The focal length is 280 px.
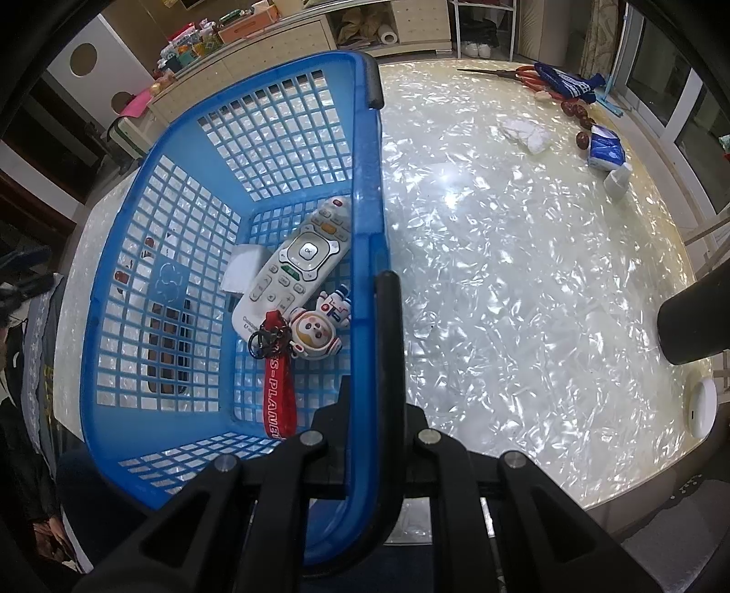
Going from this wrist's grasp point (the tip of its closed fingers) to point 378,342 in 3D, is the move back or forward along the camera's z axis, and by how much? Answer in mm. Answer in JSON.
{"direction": "back", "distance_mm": 59}

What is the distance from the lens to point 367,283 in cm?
7.9

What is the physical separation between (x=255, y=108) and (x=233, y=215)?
0.115 meters

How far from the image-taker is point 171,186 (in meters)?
0.172

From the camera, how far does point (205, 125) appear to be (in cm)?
17.0

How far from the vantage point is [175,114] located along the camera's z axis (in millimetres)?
1099

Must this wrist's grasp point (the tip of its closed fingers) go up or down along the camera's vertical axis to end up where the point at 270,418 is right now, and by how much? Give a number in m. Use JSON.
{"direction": "down", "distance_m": 0.038}

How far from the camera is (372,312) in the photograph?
0.077 meters

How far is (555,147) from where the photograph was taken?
0.740 ft

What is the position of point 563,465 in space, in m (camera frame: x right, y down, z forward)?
(0.150, 0.118, 0.151)

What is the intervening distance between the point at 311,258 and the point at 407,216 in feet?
0.304

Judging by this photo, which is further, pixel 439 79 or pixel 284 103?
pixel 439 79

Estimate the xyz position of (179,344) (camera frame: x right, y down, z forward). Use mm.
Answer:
(-146, 25, 180)

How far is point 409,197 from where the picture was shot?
240 mm

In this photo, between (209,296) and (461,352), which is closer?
(461,352)

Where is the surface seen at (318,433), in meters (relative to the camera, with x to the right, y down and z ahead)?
(-0.015, 0.036, 0.076)

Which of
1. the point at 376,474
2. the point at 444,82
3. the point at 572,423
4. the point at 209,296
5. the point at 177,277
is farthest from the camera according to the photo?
the point at 444,82

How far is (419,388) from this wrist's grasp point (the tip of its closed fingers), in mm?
76

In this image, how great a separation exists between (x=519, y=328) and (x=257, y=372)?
213 millimetres

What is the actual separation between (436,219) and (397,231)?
36 mm

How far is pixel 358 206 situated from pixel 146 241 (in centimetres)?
17.9

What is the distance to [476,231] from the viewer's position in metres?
0.218

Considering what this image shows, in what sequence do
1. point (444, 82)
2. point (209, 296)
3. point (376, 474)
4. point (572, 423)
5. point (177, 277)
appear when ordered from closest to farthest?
point (376, 474) → point (572, 423) → point (177, 277) → point (209, 296) → point (444, 82)

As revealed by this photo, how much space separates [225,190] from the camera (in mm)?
228

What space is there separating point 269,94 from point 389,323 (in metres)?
0.208

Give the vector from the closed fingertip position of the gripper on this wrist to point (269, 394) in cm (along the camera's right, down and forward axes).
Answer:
(-7.0, 2.1, 5.1)

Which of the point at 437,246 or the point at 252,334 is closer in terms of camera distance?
the point at 252,334
